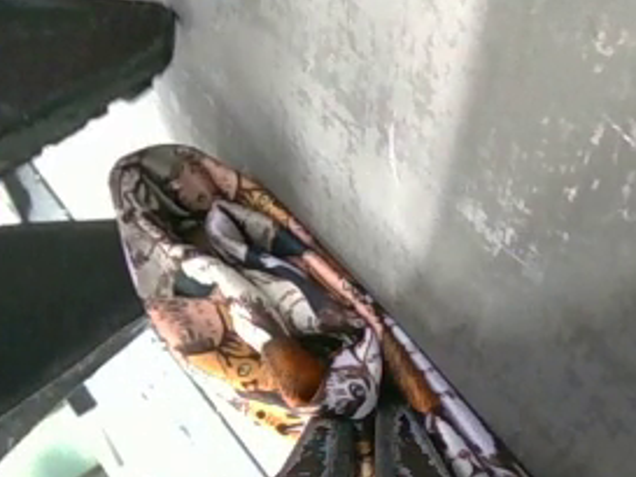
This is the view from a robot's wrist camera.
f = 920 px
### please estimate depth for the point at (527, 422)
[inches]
5

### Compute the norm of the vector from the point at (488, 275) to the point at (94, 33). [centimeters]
7

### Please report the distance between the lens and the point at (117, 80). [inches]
5

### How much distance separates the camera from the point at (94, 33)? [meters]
0.14

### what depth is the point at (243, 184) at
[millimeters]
151

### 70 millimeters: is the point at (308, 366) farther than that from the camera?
Yes.

